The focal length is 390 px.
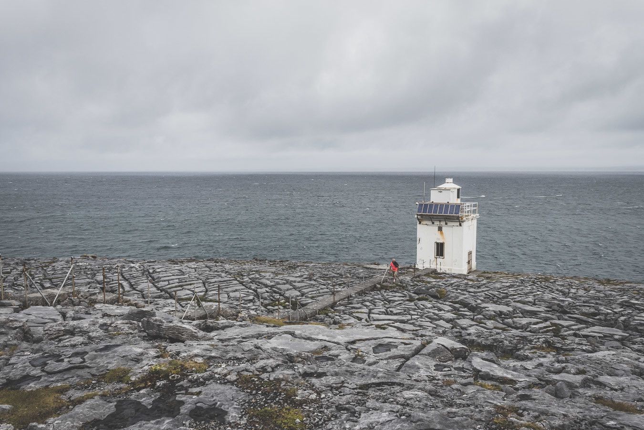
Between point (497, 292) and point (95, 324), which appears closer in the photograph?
point (95, 324)

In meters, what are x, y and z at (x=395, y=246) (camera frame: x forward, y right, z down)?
(55.56, 10.37, 4.40)

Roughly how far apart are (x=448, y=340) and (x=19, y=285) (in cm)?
2269

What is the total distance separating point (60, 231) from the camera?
6094cm

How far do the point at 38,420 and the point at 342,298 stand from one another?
13446mm

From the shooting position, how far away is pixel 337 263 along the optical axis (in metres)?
32.6

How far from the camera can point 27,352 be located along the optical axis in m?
9.45

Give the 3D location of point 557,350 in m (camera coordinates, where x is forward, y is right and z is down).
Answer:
(12.12, 7.22, 4.15)

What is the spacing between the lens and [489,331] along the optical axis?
13898mm

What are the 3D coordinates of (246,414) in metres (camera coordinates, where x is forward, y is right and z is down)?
(7.17, -1.37, 3.62)

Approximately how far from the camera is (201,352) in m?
9.55

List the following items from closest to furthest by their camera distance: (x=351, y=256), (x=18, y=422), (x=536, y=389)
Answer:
(x=18, y=422)
(x=536, y=389)
(x=351, y=256)

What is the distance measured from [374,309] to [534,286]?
37.5 feet

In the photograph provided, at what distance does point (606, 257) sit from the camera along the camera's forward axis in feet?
161

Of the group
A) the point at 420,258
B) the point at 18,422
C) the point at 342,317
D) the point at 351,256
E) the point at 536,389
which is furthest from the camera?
the point at 351,256

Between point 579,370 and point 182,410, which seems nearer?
point 182,410

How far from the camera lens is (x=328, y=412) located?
7270mm

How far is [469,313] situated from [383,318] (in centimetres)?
389

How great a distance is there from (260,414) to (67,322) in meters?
7.66

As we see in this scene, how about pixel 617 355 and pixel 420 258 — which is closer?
pixel 617 355

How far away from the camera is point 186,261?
33.4 meters

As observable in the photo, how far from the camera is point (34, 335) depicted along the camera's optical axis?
10.5 m

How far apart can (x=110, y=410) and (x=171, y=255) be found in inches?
1685
